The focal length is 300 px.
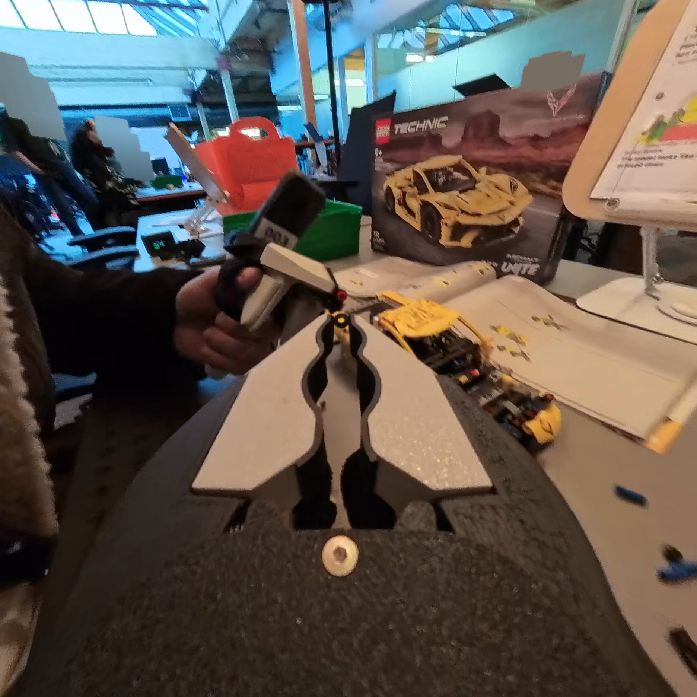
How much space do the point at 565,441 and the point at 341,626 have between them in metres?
0.27

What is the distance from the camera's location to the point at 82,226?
297.2 cm

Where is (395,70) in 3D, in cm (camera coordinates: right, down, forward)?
(75.9, -456.5, 493.6)

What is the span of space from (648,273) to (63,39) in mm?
7364

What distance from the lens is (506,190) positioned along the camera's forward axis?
0.47 m

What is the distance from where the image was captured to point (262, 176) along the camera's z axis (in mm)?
1062

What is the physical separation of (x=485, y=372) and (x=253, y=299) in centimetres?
21.5

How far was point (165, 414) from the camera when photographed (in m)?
0.28

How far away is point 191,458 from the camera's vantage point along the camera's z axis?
0.227 ft

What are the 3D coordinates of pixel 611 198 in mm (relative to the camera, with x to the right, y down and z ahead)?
(304, -174, 350)

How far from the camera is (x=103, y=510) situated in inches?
7.93

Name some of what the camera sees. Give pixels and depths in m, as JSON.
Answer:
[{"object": "paper stand", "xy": [581, 187], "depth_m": 0.381}, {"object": "open booklet", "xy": [568, 340], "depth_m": 0.358}, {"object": "green bin", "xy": [332, 232], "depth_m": 0.667}, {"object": "half-built yellow car", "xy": [433, 332], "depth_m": 0.274}]

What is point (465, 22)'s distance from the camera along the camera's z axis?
3.88 meters

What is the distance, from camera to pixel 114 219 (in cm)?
253.0

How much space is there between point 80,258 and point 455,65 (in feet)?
17.07

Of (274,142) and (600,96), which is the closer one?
(600,96)

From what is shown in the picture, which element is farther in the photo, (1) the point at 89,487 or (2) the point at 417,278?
(2) the point at 417,278

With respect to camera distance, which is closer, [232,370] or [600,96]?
[232,370]
